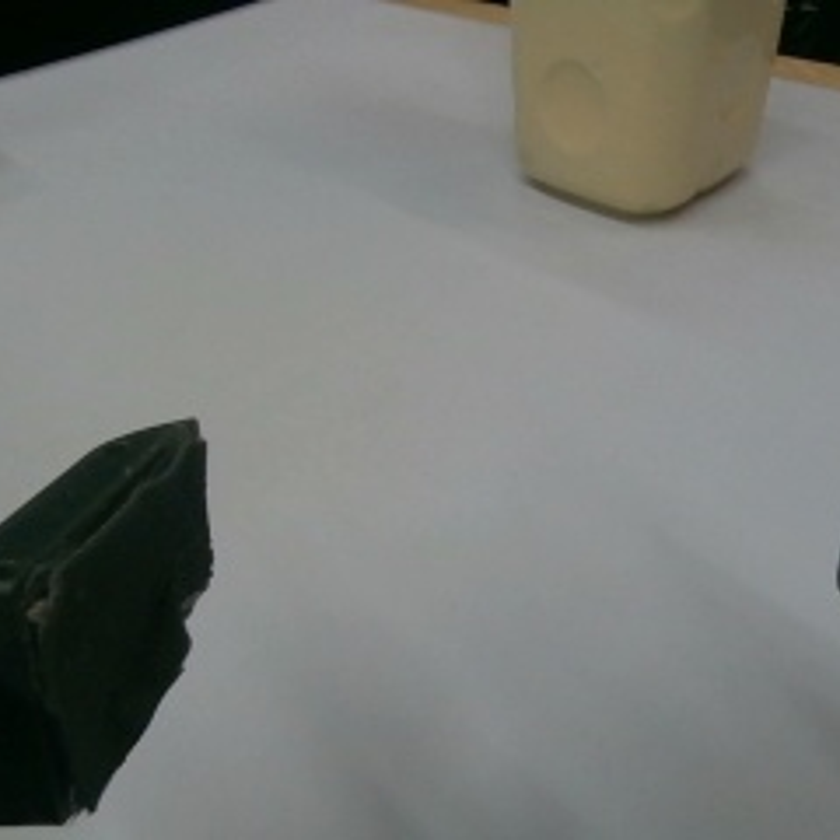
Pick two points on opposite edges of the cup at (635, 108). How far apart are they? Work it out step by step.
Physical size ≈ 9.6 cm
Endpoints: (516, 108), (764, 108)
Size in the image = 764 - 516 = 248 px
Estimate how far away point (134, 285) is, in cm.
29.5
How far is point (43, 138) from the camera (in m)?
0.425
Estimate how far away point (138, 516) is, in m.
0.074
